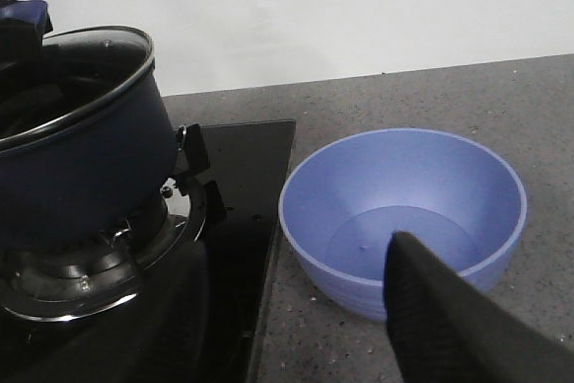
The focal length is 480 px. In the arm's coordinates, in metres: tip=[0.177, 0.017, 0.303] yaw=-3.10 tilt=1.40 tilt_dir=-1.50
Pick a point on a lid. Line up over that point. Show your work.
Lid: pixel (32, 100)
Spot straight below the gripper: below the picture
Error right in the picture ≈ -0.207 m
Error up in the picture ≈ 0.252 m
Picture right, in the arm's axes = (cos(yaw), sin(yaw)) = (cos(-3.10), sin(-3.10)) = (-0.999, -0.042)
Picture up, in the arm's axes = (-sin(yaw), cos(yaw)) = (0.042, -0.999)
Move = error right * picture right + error up * picture up = -0.207 * (-0.999, -0.042) + 0.252 * (0.042, -0.999) = (0.217, -0.243) m
New position = tip + move = (0.177, 0.017) + (0.217, -0.243) = (0.394, -0.226) m
Distance to move = sqrt(0.217^2 + (-0.243)^2) = 0.326 m
Lined up to begin with (within 0.02 m)? 0.326 >= 0.02, so no
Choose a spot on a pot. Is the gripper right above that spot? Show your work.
Pot: pixel (78, 144)
Spot straight below the gripper: below the picture
Error right in the picture ≈ -0.141 m
Error up in the picture ≈ 0.172 m
Picture right, in the arm's axes = (cos(yaw), sin(yaw)) = (cos(-3.10), sin(-3.10)) = (-0.999, -0.042)
Picture up, in the arm's axes = (-sin(yaw), cos(yaw)) = (0.042, -0.999)
Move = error right * picture right + error up * picture up = -0.141 * (-0.999, -0.042) + 0.172 * (0.042, -0.999) = (0.148, -0.166) m
New position = tip + move = (0.177, 0.017) + (0.148, -0.166) = (0.325, -0.149) m
Distance to move = sqrt(0.148^2 + (-0.166)^2) = 0.222 m
Lined up (within 0.02 m)? 0.222 >= 0.02, so no
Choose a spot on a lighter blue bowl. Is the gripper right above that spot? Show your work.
Lighter blue bowl: pixel (435, 185)
Spot straight below the gripper: below the picture
Error right in the picture ≈ 0.083 m
Error up in the picture ≈ 0.211 m
Picture right, in the arm's axes = (cos(yaw), sin(yaw)) = (cos(-3.10), sin(-3.10)) = (-0.999, -0.042)
Picture up, in the arm's axes = (-sin(yaw), cos(yaw)) = (0.042, -0.999)
Move = error right * picture right + error up * picture up = 0.083 * (-0.999, -0.042) + 0.211 * (0.042, -0.999) = (-0.074, -0.214) m
New position = tip + move = (0.177, 0.017) + (-0.074, -0.214) = (0.103, -0.197) m
Distance to move = sqrt((-0.074)^2 + (-0.214)^2) = 0.226 m
Lined up (within 0.02 m)? 0.226 >= 0.02, so no
